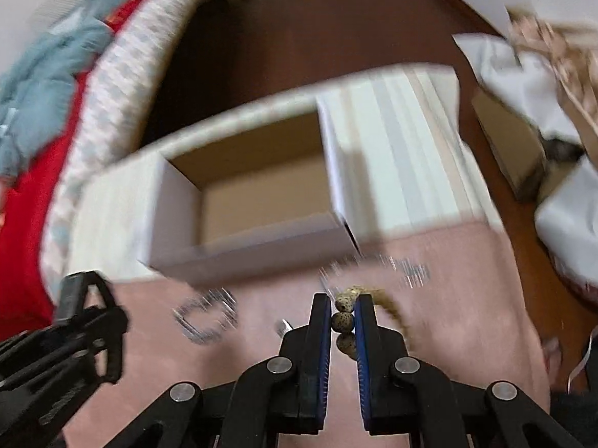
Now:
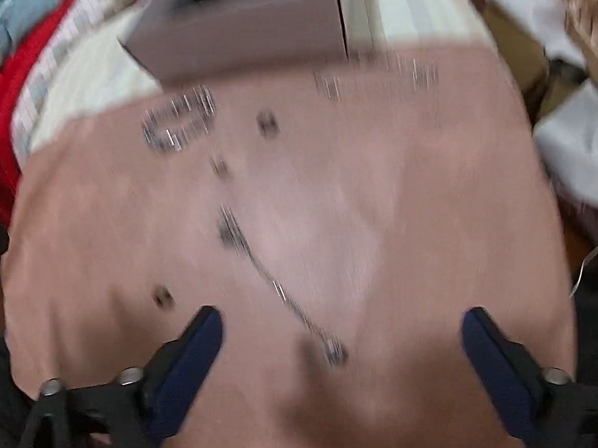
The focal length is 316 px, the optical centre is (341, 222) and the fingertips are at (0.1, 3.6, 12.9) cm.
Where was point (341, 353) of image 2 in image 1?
out of view
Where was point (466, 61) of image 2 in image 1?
[458, 242]
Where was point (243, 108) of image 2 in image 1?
[261, 309]
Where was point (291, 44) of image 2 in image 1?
[296, 253]
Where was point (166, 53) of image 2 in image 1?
[185, 272]
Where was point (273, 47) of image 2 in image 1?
[280, 256]
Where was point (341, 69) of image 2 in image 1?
[343, 267]
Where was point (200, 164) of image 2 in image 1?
[233, 356]
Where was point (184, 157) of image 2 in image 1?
[217, 349]
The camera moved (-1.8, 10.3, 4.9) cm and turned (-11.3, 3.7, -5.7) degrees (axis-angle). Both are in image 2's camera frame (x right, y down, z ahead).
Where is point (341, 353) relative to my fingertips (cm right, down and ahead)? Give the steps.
In image 1: out of view, so can't triangulate
Estimated depth ≈ 17.1 cm
Right of the camera ≈ 0.0 cm
Down from the camera ≈ 7.5 cm
From the fingertips = (right, down, depth) - fingertips = (0.0, 7.5, 17.1) - (0.1, 3.6, 12.9) = (-0.1, 3.9, 4.2) cm
If I closed now, would that point be between the fingertips? no
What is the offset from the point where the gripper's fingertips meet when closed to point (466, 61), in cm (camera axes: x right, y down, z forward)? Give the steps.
In image 1: (458, 242)
Lens distortion: too large to triangulate
Estimated depth ≈ 21.2 cm
Right of the camera ≈ 9.8 cm
Down from the camera ≈ -12.7 cm
From the fingertips = (right, down, depth) - fingertips = (9.8, -12.7, 21.2) - (0.1, 3.6, 12.9) = (9.7, -16.3, 8.3) cm
If I closed now, would that point be between the fingertips? no
